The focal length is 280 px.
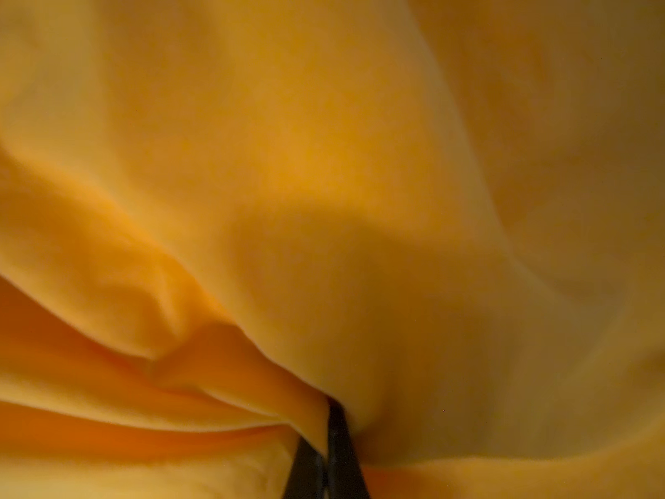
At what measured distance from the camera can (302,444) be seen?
7.4 cm

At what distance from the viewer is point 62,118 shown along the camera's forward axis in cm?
6.2

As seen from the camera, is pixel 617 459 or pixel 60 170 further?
pixel 617 459

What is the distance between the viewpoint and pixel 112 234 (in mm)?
72

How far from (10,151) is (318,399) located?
0.100 meters

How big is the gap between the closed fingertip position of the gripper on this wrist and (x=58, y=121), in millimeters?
104

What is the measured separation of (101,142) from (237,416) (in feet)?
0.266

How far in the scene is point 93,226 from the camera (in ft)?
0.231

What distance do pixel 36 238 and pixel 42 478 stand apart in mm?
71

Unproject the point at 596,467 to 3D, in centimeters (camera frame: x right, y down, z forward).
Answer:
(9.0, 7.0, 9.7)

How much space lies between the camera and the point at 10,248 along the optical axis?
0.209ft

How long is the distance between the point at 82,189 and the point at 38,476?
0.275 ft

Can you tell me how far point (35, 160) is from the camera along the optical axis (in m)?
0.063

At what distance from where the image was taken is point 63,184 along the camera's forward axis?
0.066 meters

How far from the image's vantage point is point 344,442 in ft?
0.246

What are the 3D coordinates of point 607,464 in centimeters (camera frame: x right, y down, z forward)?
(9.3, 6.9, 9.7)

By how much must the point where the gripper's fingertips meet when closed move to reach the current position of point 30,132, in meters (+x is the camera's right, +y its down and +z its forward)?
(-0.063, -0.078, -0.031)

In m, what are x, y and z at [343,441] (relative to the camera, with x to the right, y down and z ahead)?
(0.003, 0.049, 0.075)

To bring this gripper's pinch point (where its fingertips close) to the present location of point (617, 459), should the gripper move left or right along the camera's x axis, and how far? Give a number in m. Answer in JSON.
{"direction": "right", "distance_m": 0.102}

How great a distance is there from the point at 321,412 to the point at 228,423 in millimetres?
30

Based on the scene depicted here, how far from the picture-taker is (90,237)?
2.76 inches
